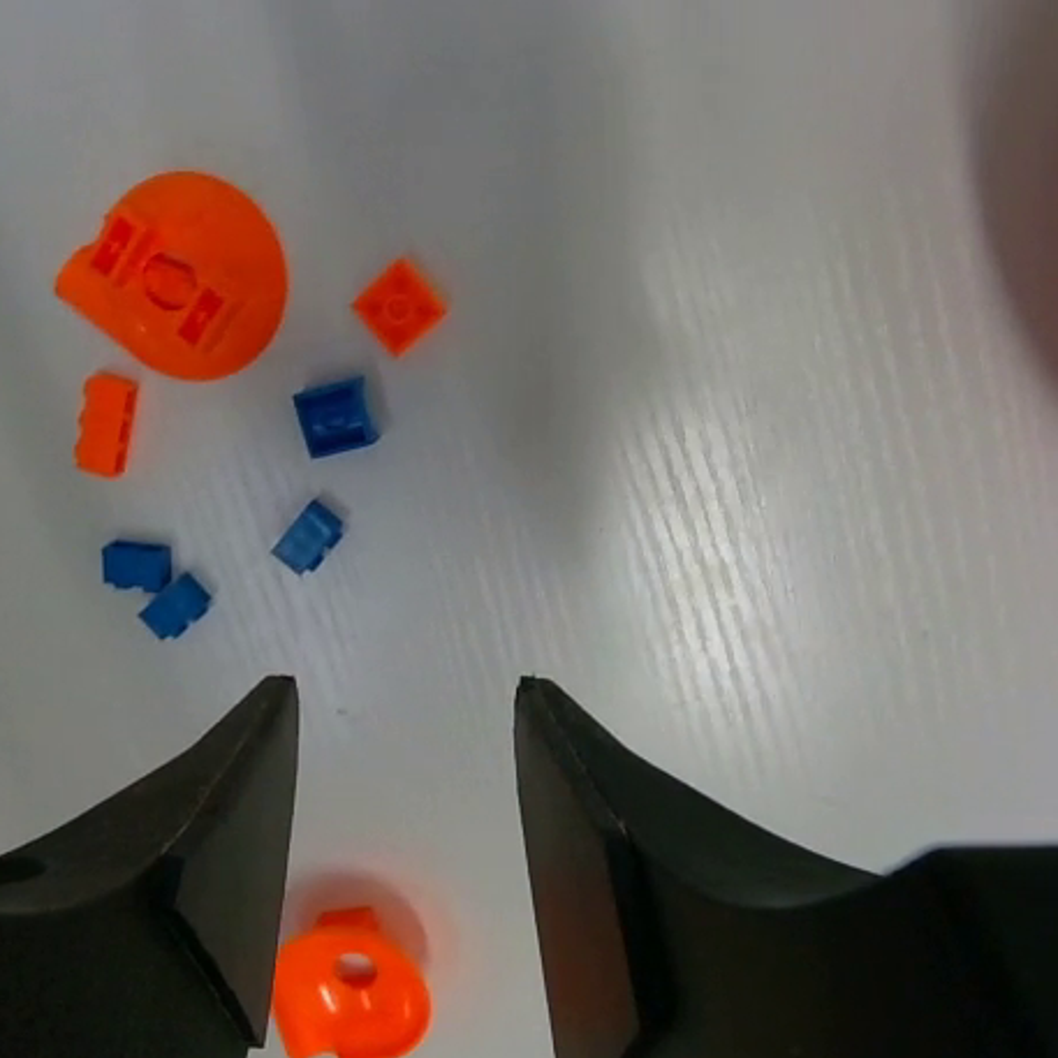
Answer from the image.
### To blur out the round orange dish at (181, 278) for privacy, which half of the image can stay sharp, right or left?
right

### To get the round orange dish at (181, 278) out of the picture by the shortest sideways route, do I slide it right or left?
left

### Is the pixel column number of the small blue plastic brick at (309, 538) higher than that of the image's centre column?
no

